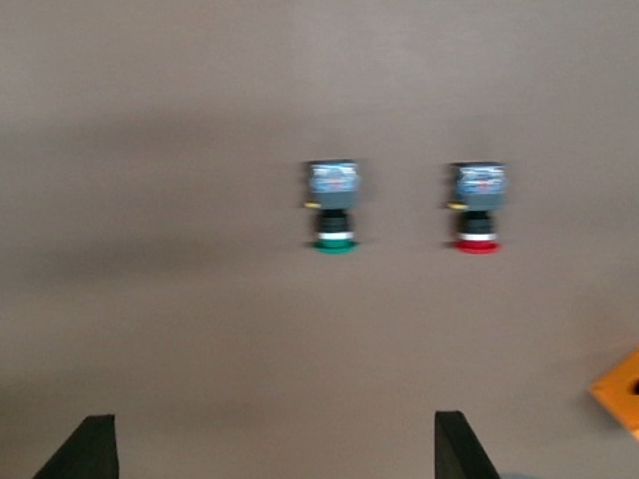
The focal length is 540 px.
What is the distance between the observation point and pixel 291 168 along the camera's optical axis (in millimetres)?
466

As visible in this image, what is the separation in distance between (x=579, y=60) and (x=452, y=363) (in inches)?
11.70

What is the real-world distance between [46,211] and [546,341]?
18.78 inches

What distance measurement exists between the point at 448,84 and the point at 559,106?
101mm

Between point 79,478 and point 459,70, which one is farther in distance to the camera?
point 459,70

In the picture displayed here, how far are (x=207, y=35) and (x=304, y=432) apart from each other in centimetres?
38.0

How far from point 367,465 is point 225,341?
0.198 metres

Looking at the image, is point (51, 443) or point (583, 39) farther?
point (51, 443)

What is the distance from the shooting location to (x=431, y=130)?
465 mm

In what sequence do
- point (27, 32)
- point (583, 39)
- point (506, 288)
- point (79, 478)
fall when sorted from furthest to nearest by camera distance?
point (506, 288) > point (583, 39) > point (27, 32) > point (79, 478)

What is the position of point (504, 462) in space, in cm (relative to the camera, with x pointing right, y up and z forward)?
(19.1, -23.2, 56.6)

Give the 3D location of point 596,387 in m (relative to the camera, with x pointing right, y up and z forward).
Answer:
(0.275, -0.147, 0.541)

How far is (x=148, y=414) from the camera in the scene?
0.523 m

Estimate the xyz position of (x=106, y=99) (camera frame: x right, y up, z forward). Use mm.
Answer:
(-176, 116, 441)

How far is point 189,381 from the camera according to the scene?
517 millimetres

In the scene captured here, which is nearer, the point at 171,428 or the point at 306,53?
the point at 306,53

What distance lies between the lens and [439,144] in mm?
468

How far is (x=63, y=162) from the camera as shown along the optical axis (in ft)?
1.487

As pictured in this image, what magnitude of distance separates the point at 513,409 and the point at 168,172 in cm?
40.7

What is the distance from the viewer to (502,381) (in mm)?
539

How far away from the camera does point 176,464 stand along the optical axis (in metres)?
0.541

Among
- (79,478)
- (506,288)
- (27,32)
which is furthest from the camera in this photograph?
(506,288)

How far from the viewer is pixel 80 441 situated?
13.1 cm
